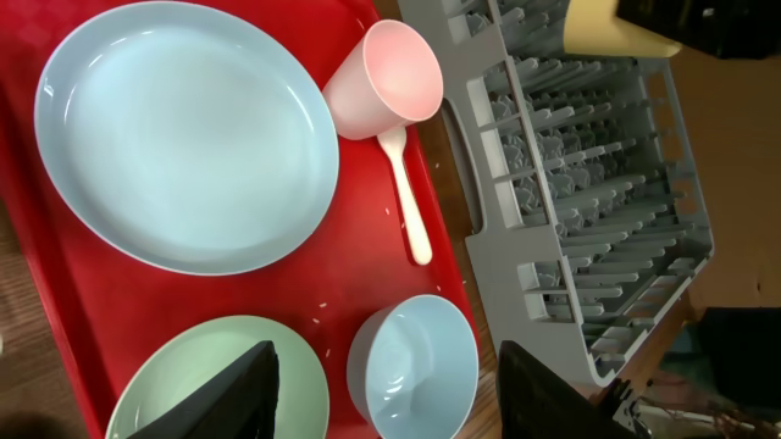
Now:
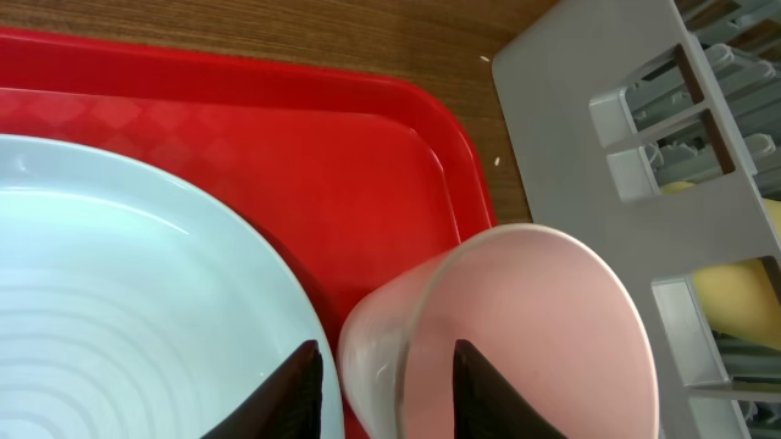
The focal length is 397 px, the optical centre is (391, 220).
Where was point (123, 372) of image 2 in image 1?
[240, 113]
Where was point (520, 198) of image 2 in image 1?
hidden
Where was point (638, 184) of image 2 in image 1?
[461, 35]
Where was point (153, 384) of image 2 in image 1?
[253, 119]
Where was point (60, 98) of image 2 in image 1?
out of view
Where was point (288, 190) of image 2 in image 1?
[289, 37]
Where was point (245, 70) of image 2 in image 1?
out of view
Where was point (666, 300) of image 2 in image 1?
[472, 91]
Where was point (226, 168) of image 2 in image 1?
[258, 24]
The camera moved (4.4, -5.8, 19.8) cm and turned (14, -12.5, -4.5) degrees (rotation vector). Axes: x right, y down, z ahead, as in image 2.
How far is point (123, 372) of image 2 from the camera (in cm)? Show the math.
Same point in image 1: (240, 113)
Lens distortion: small
Without the rotation = (240, 113) rotated by (-14, 12.5, 4.5) degrees = (341, 208)
Shift in x = 341 - 123 = 218 px
Pixels from centre = 341 - 391 = -50 px
Depth = (focal length × move right - pixels from centre × move ahead) / shift = (397 × 4.4 - (-50) × 19.8) / 218 = (1746.8 - (-990)) / 218 = 2736.8 / 218 = 12.6 cm
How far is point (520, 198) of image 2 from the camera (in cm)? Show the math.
Same point in image 1: hidden, so can't triangulate
Estimated depth ≈ 23.6 cm
